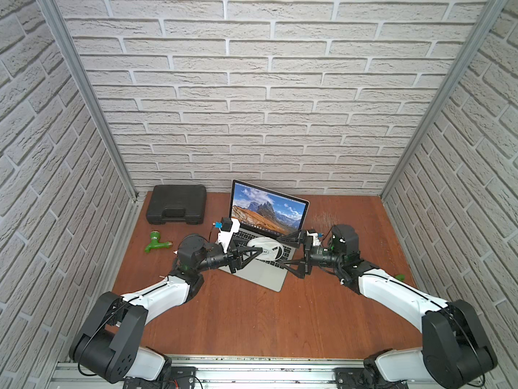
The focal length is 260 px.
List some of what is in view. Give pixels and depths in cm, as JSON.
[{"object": "green plastic toy", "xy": [155, 242], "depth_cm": 103.5}, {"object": "black plastic tool case", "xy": [168, 201], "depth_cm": 113.1}]
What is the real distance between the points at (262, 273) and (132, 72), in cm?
80.6
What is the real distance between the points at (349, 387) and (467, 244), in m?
0.552
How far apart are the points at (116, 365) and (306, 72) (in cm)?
92.3
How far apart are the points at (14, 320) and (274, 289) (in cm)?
71.9
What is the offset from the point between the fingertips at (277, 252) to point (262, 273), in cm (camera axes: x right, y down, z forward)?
-3.6, 9.8, 16.5
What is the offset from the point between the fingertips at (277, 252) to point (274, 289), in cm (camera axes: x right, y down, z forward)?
0.4, 14.8, 13.0
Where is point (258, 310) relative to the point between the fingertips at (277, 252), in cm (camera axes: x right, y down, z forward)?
-5.3, 20.7, 8.6
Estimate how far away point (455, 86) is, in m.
0.846
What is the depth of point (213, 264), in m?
0.713
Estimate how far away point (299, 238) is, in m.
0.725
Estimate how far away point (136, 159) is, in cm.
112.0
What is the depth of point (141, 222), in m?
1.131
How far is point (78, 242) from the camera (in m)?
0.865
